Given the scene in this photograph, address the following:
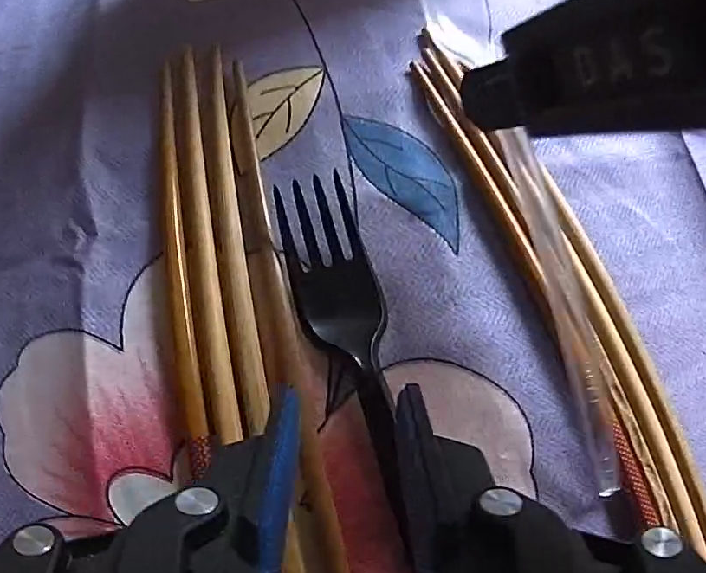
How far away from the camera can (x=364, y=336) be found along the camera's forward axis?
6.23 inches

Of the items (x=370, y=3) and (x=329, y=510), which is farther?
(x=370, y=3)

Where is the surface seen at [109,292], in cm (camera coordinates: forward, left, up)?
(15.8, 7.8, -0.2)

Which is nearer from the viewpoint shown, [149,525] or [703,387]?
[149,525]

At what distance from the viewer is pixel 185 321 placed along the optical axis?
6.07 inches

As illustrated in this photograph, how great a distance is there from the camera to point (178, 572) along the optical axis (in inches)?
2.61

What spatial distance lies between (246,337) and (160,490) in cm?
5.3

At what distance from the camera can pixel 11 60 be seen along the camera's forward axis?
0.635 feet

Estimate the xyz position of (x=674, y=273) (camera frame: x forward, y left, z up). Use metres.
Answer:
(0.173, -0.120, 0.004)

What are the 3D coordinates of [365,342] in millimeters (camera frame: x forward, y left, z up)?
(158, -4, -17)

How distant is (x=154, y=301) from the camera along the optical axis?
6.25 inches

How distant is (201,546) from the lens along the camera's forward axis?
7.6cm

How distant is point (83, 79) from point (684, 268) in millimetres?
251

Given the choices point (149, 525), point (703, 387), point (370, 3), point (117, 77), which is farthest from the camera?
point (370, 3)

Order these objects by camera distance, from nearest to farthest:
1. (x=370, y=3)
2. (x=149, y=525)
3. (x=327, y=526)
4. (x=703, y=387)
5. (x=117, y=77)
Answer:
(x=149, y=525)
(x=327, y=526)
(x=703, y=387)
(x=117, y=77)
(x=370, y=3)

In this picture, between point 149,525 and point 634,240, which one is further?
point 634,240

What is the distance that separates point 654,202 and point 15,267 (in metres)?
0.238

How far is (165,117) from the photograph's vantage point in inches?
7.11

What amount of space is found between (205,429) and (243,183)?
0.267ft

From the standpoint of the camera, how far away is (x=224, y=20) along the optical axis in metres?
0.203

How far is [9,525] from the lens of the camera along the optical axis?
0.130 meters

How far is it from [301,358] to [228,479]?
6.6 centimetres

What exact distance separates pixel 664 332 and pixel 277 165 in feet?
0.486
